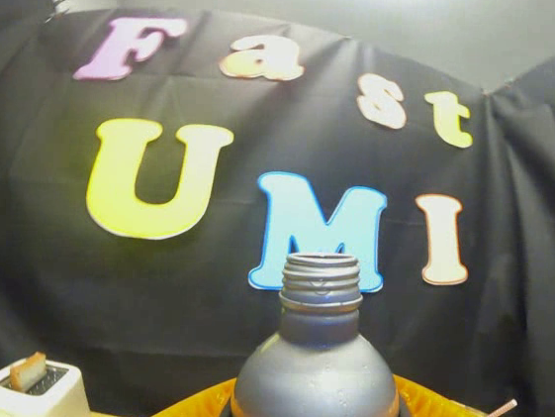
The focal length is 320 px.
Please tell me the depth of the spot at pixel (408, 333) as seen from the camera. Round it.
Around 72 centimeters.

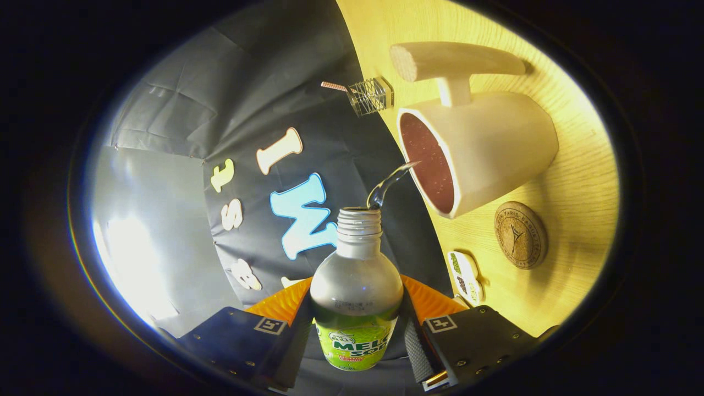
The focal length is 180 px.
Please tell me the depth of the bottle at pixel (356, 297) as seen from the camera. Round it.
Around 9 centimeters.

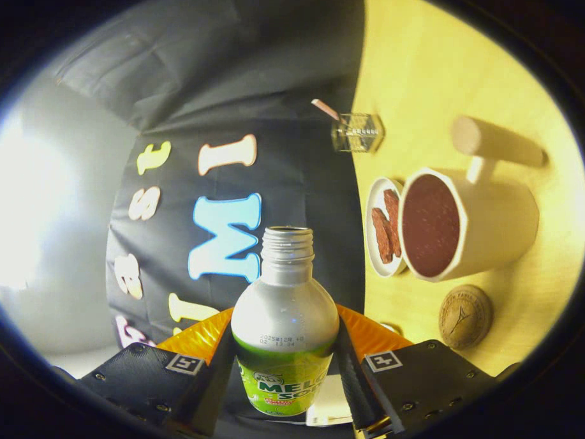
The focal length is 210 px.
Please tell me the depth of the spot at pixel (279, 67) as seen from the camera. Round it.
Around 60 centimeters.

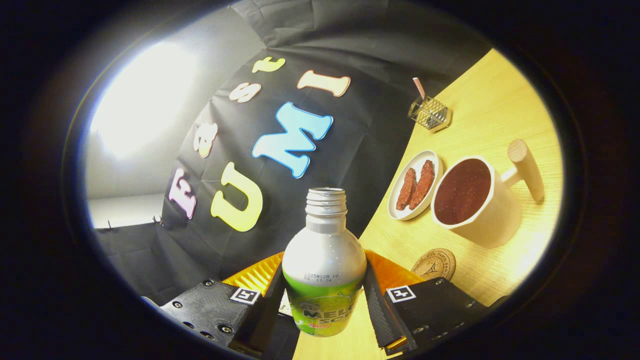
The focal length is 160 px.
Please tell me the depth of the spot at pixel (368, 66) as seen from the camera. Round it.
Around 68 centimeters.

